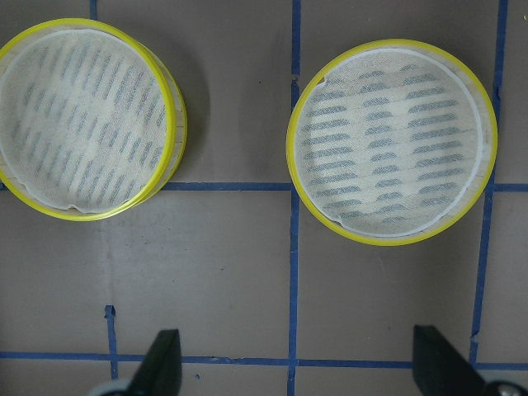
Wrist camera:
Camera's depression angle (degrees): 81 degrees
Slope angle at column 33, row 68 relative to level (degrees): 24 degrees
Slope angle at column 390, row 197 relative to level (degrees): 2 degrees
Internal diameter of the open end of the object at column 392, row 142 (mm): 212 millimetres
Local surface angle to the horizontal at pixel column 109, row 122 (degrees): 1 degree
